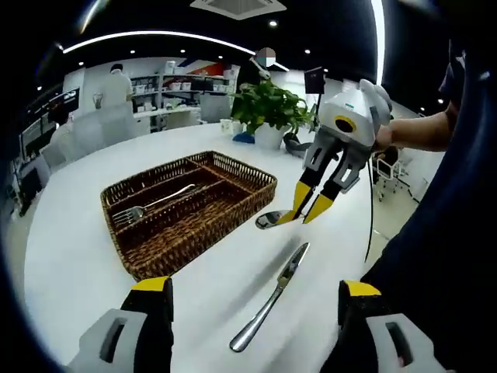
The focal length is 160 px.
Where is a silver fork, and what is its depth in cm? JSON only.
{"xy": [130, 215], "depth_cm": 24.5}
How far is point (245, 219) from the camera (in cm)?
32.3
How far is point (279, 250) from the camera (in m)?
0.273
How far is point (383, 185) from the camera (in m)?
3.044
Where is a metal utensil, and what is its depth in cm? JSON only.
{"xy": [244, 337], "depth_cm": 14.5}
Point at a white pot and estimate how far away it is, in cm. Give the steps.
Location: (268, 136)
Endpoints: (254, 134), (282, 138)
Size in pixels = sqrt((282 - 254)^2 + (138 - 134)^2) = 28 px
Real size: about 13.4 cm
Distance from the camera = focal length * real size / size in pixels = 160 * 13.4 / 28 = 76.6 cm
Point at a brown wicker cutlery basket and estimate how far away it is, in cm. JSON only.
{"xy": [156, 245], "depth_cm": 22.5}
